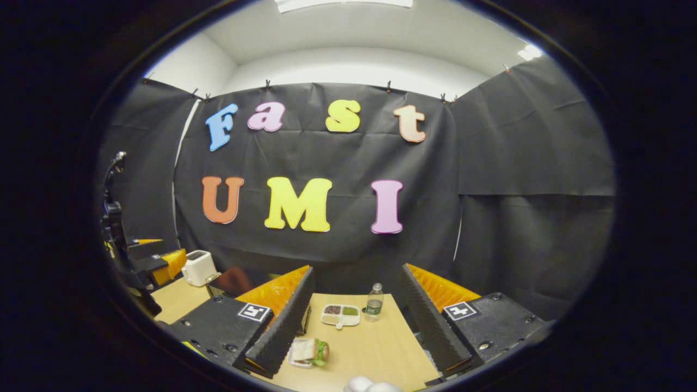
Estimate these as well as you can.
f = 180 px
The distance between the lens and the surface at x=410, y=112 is 90 centimetres.
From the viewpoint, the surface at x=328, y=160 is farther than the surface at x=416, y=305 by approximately 79 centimetres.
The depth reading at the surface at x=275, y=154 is 87 centimetres.
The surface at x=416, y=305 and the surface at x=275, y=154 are 97 centimetres apart.
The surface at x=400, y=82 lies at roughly 93 centimetres from the camera.
